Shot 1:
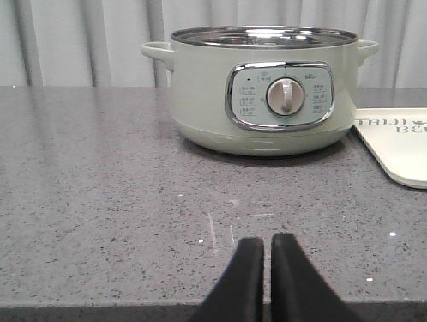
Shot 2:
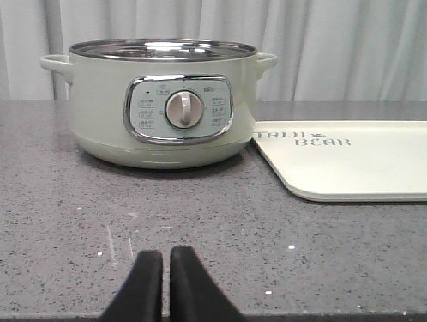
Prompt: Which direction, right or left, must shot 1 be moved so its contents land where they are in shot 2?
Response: left

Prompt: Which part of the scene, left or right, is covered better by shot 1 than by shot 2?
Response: left

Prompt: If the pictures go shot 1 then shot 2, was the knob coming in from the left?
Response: no

